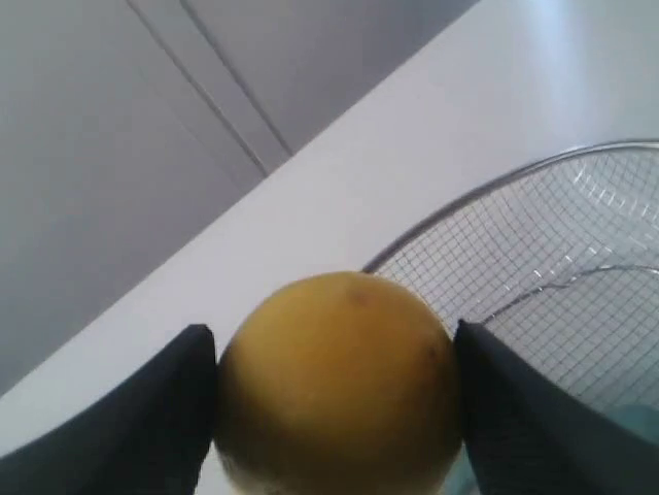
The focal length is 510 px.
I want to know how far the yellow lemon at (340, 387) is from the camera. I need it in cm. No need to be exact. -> around 10 centimetres
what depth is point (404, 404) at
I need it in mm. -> around 97 millimetres
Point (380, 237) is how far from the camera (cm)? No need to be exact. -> around 40 centimetres
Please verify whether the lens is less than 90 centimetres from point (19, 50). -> yes
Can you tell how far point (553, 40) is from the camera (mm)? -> around 447 millimetres
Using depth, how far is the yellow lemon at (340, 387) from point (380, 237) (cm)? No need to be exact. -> around 31 centimetres
